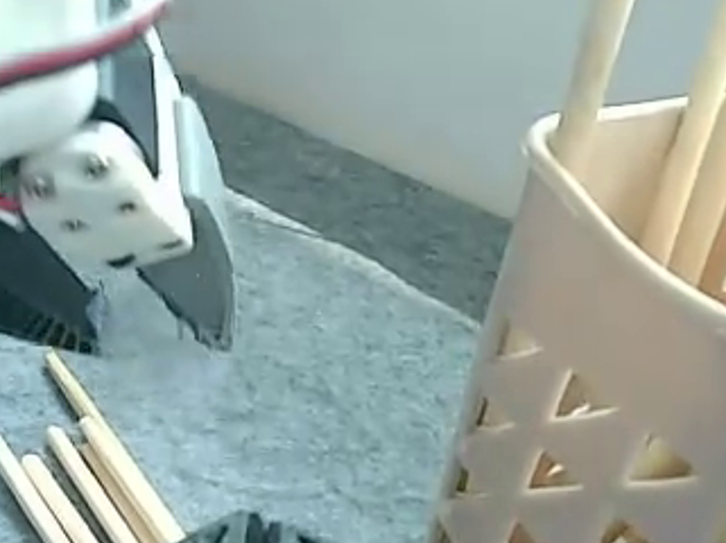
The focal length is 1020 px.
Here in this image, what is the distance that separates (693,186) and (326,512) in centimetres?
16.5

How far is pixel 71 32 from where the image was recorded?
0.510 ft

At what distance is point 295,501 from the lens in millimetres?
305

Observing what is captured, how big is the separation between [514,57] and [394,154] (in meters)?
0.083

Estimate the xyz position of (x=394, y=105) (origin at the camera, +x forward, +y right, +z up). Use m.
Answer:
(0.522, 0.016, 0.083)

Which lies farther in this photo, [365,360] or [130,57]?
[365,360]

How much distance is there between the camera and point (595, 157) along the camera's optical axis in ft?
0.565

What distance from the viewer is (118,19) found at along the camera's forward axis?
0.518ft

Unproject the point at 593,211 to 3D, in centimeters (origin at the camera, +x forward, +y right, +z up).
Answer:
(14.4, 3.2, 0.8)

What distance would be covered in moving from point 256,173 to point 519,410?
0.343 metres

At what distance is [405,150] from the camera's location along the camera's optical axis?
528 millimetres

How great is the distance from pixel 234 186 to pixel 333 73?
0.313ft

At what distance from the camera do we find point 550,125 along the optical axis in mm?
160

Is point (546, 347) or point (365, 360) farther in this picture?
point (365, 360)

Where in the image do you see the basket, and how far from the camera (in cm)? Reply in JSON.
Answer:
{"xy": [643, 528], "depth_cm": 14.9}

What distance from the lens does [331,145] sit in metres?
0.538

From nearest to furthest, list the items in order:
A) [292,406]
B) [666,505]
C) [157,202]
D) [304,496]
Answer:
[666,505], [157,202], [304,496], [292,406]

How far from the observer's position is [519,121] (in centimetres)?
49.0
